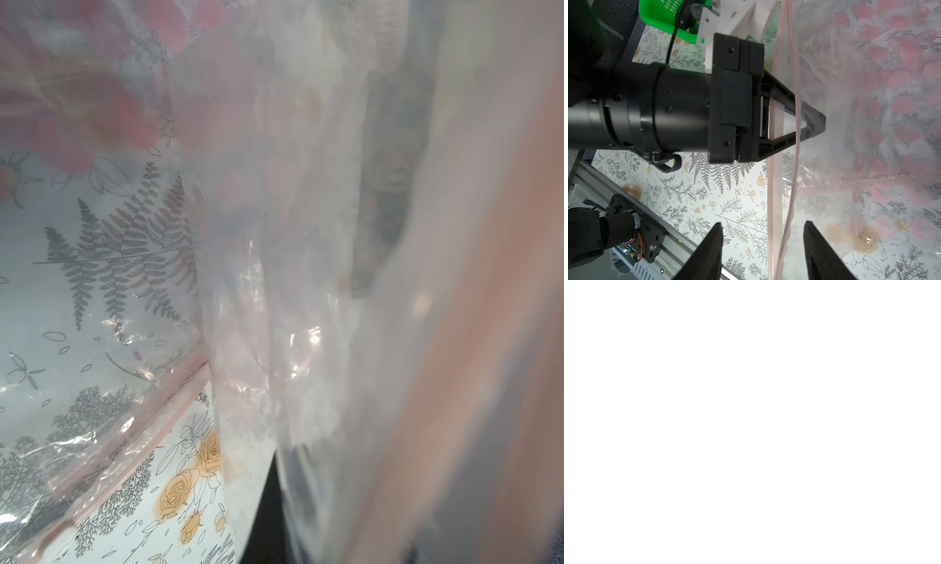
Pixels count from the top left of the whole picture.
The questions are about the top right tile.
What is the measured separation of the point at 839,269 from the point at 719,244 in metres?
0.06

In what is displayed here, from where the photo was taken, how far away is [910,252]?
20.4cm

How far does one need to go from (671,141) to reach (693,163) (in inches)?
10.67

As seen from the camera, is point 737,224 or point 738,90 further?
point 737,224

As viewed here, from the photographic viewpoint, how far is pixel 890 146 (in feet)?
0.77

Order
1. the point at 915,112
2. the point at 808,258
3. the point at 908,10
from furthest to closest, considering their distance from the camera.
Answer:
the point at 908,10 → the point at 915,112 → the point at 808,258

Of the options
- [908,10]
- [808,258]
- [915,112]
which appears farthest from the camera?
[908,10]

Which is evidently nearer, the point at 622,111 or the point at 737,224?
the point at 622,111

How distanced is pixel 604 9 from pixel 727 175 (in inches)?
23.08

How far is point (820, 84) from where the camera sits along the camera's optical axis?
0.29 m

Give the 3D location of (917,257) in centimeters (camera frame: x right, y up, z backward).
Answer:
(22.1, -14.7, -20.1)

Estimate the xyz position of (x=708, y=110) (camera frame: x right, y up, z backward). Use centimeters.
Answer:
(-2.9, 1.7, -10.1)

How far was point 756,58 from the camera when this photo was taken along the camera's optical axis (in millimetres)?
95

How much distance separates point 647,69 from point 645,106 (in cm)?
2.3

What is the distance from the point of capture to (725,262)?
295mm

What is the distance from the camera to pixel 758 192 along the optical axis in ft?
0.97

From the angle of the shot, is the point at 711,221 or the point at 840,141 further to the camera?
the point at 711,221

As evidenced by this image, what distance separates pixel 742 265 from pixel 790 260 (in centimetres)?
8.8

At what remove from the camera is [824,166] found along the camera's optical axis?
263mm

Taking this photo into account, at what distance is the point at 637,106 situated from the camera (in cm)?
9.7

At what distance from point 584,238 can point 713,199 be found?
0.22 meters

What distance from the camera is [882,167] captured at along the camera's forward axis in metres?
0.23

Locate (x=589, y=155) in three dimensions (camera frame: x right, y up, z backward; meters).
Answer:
(-0.507, -0.046, -0.507)
